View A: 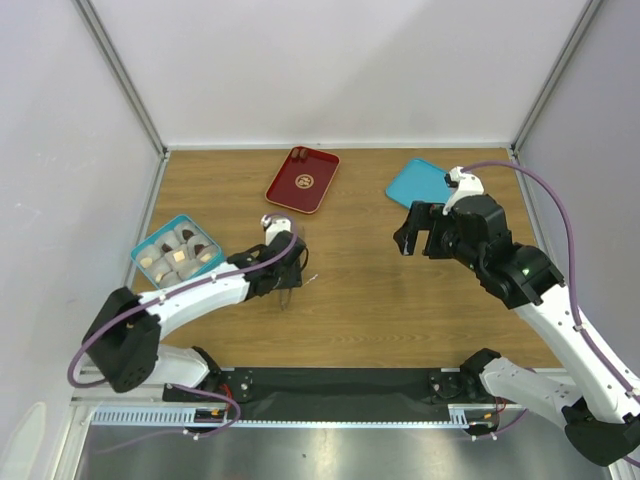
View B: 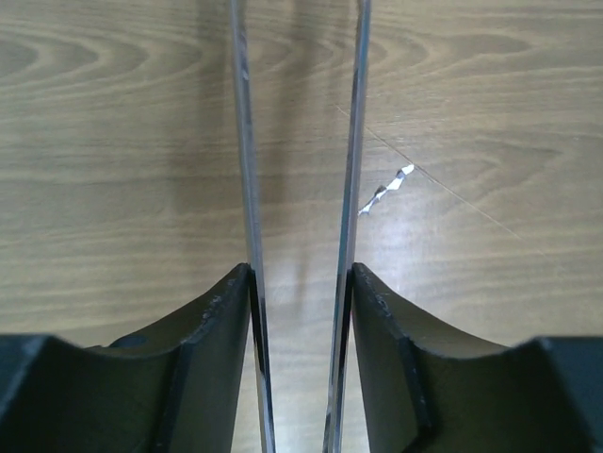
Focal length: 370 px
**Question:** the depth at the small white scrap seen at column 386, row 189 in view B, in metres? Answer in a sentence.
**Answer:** I'd estimate 0.207 m.

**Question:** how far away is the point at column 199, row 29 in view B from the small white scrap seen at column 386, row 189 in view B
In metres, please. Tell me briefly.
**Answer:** Around 0.127 m.

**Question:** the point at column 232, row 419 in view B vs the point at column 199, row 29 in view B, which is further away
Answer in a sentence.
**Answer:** The point at column 199, row 29 in view B is more distant.

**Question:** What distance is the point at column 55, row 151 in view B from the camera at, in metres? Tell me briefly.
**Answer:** 0.186 m from the camera.

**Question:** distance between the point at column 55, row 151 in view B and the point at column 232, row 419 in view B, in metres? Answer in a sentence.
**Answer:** The distance is about 0.161 m.

